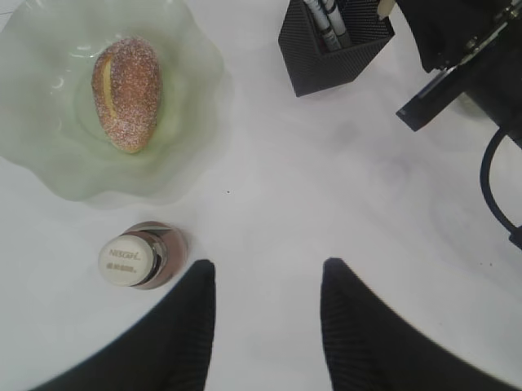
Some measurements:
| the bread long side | 110 millimeters |
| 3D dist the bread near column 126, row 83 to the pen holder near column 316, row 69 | 176 millimeters |
